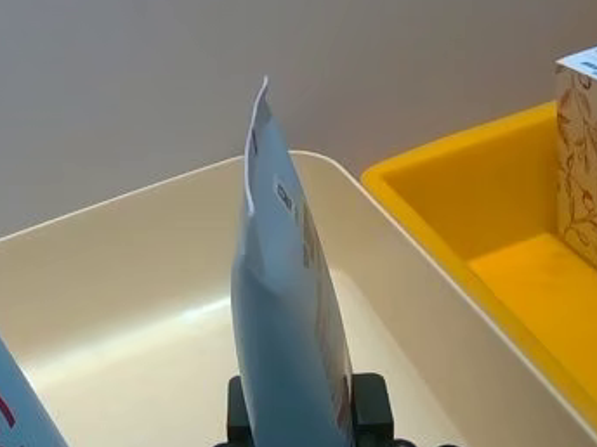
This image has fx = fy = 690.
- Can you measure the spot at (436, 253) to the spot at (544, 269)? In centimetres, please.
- Approximately 11 centimetres
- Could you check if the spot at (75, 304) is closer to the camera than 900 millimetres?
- Yes
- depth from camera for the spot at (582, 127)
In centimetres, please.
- Approximately 31 centimetres
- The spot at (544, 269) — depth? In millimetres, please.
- Approximately 349 millimetres
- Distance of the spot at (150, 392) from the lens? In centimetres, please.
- Approximately 34 centimetres
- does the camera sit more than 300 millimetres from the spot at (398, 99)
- Yes
